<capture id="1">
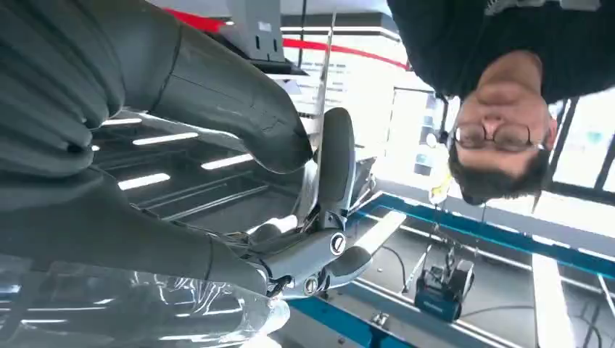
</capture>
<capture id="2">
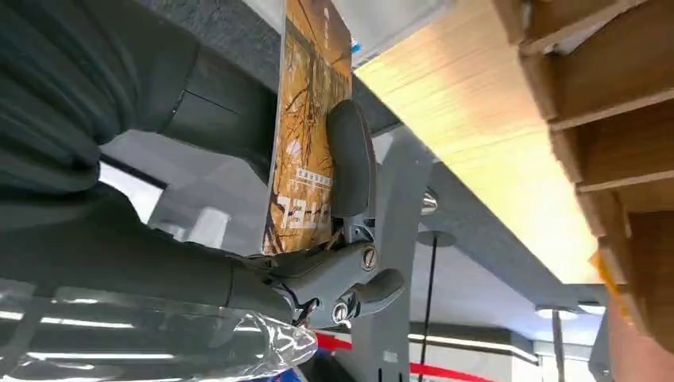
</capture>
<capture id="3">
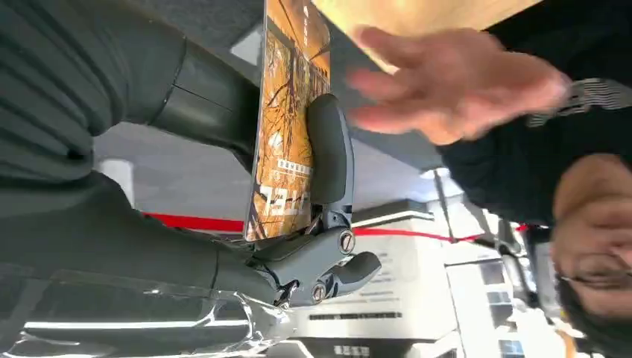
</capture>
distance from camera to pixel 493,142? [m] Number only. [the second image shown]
0.26
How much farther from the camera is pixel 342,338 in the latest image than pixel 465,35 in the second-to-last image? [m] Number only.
5.14
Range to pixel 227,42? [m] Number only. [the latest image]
1.54
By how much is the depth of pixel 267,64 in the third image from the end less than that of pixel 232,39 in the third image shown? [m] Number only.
0.29
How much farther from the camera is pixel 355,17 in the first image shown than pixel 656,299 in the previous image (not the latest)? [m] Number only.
4.84
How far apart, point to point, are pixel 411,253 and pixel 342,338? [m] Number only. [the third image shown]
1.84
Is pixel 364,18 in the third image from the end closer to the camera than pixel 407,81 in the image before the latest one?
No
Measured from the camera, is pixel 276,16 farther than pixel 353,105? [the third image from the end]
No
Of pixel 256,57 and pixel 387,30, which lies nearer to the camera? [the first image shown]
pixel 256,57
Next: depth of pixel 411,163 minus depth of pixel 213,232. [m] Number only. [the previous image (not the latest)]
-1.44
